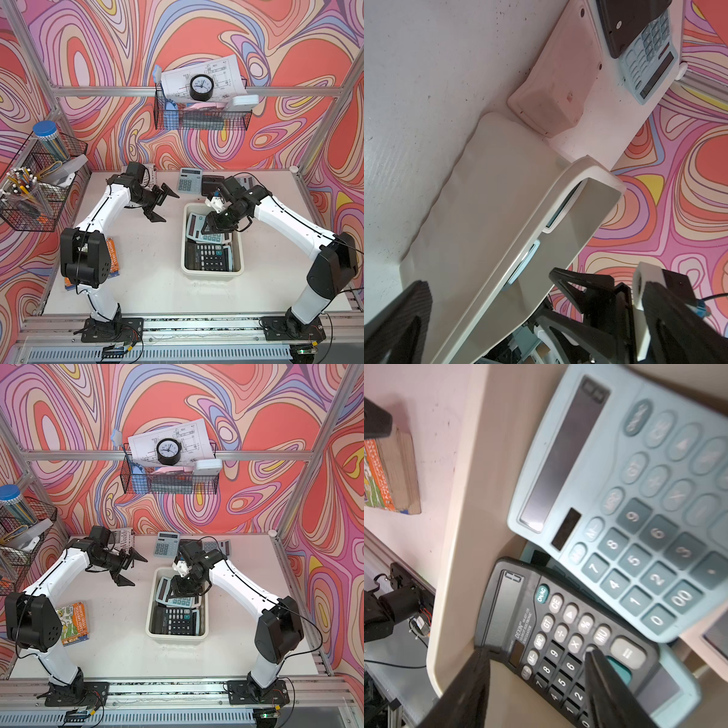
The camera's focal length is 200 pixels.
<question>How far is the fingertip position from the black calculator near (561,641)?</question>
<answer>89 mm</answer>
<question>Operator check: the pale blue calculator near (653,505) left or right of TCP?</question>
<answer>Right</answer>
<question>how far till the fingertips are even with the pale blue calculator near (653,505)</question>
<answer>60 mm</answer>
